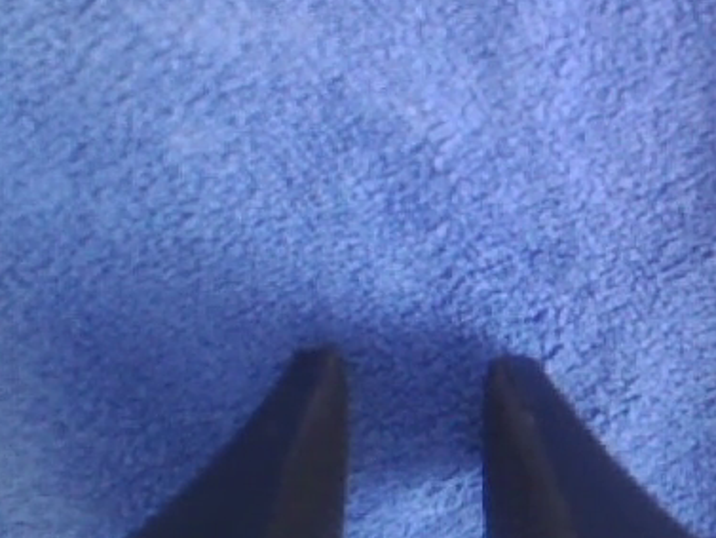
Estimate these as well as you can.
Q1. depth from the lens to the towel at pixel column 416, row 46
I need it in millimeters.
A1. About 101 mm.

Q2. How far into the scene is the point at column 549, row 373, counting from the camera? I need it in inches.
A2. Somewhere near 4.7 in.

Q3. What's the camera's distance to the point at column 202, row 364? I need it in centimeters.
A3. Looks like 11.5 cm.

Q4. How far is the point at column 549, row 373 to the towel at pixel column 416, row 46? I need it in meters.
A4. It comes to 0.046 m.

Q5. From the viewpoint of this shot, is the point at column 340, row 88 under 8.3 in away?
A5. yes

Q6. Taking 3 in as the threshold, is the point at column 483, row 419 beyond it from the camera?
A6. yes

